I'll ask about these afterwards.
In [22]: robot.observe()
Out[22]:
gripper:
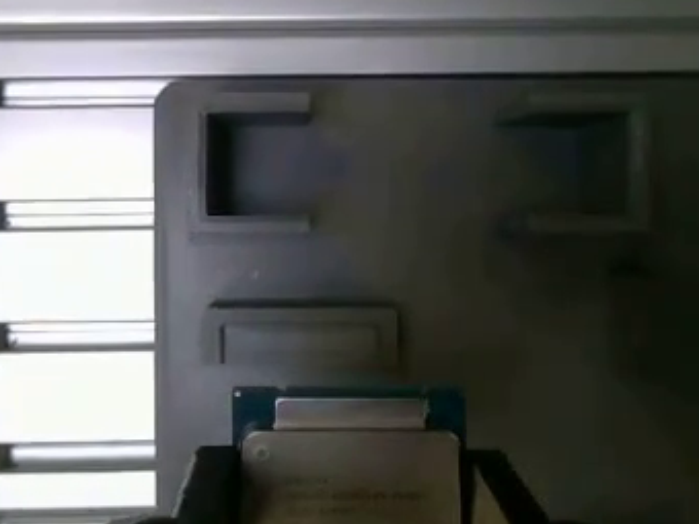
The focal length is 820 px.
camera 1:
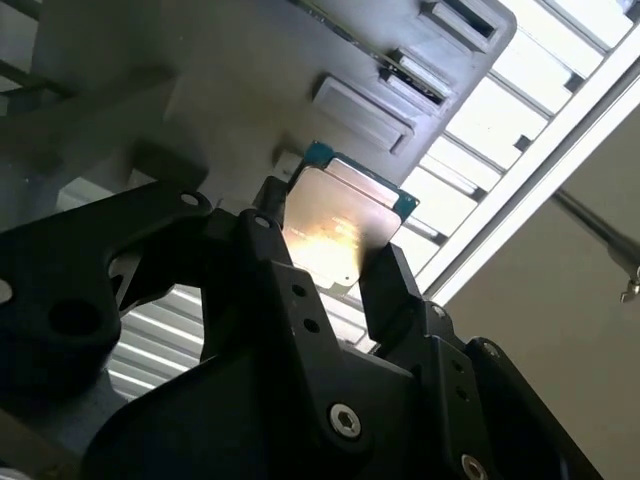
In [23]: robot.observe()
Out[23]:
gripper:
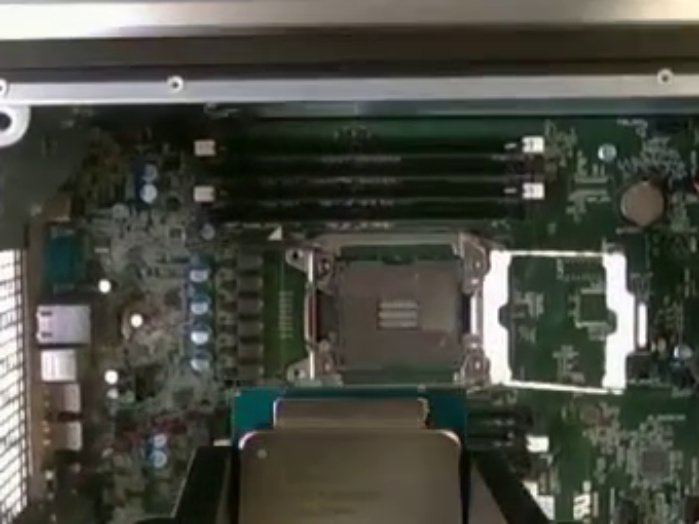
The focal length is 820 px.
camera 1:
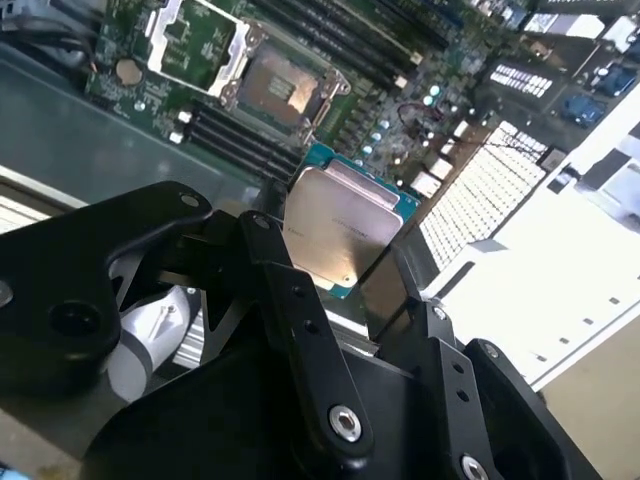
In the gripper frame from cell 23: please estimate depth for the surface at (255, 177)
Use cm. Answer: 37.3 centimeters
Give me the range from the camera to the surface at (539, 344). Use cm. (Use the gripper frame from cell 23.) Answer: 39.0 centimeters
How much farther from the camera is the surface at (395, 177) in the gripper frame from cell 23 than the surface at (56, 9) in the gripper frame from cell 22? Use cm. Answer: 12.5 centimeters
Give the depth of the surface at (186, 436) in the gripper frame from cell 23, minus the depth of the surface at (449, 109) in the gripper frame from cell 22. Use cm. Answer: 12.0 centimeters
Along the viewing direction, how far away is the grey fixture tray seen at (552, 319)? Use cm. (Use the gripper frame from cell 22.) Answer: 26.8 centimeters
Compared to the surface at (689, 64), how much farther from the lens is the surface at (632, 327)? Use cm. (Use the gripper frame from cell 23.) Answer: 12.2 centimeters
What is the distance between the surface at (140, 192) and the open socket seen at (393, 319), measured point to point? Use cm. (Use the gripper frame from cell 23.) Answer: 13.1 centimeters
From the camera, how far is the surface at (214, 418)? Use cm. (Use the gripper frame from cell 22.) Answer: 25.8 centimeters
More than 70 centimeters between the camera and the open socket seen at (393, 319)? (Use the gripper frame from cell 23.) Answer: nope
